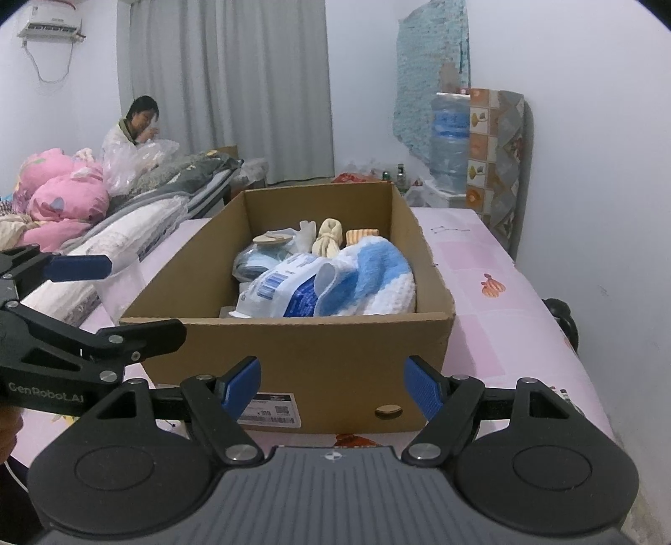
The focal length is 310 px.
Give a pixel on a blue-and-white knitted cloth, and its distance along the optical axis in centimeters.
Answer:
(373, 281), 27.8 centimeters

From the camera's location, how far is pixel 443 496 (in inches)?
1.82

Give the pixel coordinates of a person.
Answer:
(134, 134)

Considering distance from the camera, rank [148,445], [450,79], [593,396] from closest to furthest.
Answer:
[148,445]
[593,396]
[450,79]

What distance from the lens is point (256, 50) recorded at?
218.9 cm

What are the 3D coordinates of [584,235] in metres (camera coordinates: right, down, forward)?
(0.631, -0.141, 0.629)

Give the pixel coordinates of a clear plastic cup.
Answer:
(120,285)

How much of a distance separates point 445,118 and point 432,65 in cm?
80.0

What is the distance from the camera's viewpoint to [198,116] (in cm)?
239.3

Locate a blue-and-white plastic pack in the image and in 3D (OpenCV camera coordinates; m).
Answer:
(285, 289), at (-0.049, -0.001, 0.291)

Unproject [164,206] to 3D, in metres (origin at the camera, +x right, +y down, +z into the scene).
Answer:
(-0.411, -0.198, 0.652)

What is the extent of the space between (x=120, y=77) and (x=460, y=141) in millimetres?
2976

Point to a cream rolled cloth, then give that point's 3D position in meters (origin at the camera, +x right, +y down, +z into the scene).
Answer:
(329, 239), at (-0.011, -0.064, 0.394)

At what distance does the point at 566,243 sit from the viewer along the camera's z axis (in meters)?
0.707

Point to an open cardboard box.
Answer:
[294, 356]

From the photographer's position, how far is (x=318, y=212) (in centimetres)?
50.3

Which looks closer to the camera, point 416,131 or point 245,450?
point 245,450

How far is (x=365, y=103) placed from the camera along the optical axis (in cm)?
244.9

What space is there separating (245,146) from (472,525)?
305.6 centimetres

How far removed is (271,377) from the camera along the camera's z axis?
0.628 ft

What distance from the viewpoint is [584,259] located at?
0.637 m

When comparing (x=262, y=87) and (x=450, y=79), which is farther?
(x=262, y=87)

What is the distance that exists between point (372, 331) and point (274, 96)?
2.938 meters
